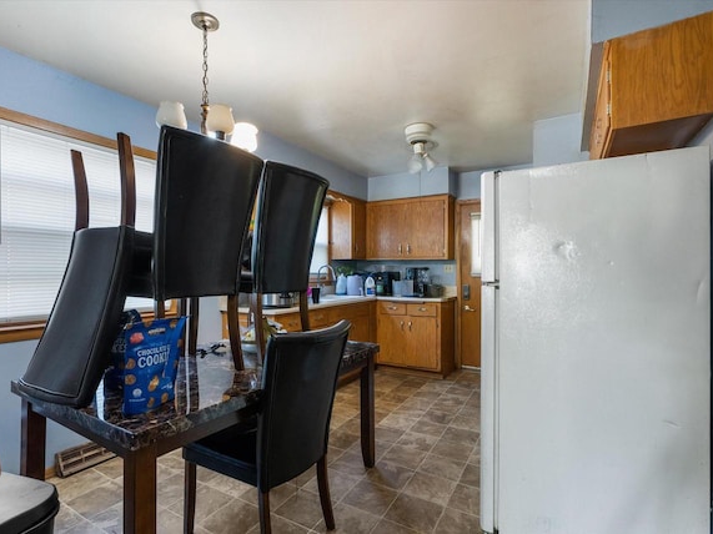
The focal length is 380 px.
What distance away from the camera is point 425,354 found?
429 cm

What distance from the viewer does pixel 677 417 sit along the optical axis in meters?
1.07

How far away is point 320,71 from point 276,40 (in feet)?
1.26

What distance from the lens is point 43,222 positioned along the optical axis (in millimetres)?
2210

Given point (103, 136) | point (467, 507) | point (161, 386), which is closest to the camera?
point (161, 386)

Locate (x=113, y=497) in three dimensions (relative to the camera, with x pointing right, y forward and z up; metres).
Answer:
(-1.31, 1.99, -1.24)

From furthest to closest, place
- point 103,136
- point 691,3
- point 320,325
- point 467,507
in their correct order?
point 320,325
point 103,136
point 467,507
point 691,3

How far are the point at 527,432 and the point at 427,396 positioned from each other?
8.36 ft

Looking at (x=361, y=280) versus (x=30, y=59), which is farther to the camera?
(x=361, y=280)

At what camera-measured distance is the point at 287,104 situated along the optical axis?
2.80 metres

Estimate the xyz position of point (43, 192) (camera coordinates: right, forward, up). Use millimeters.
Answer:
(-1883, 2208, 446)

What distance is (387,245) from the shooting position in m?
4.92

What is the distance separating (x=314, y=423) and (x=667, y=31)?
1900mm

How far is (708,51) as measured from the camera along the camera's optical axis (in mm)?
1194

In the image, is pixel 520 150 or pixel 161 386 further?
pixel 520 150

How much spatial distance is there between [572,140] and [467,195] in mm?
1913

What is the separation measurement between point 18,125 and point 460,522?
316 centimetres

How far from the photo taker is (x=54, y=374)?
1064 mm

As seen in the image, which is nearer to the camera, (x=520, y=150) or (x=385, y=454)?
(x=385, y=454)

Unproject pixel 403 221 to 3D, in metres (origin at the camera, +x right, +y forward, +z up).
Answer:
(0.60, 4.82, 0.58)

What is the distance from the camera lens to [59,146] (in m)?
2.27

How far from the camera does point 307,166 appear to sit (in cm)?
400

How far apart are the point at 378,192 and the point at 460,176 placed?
1062 mm
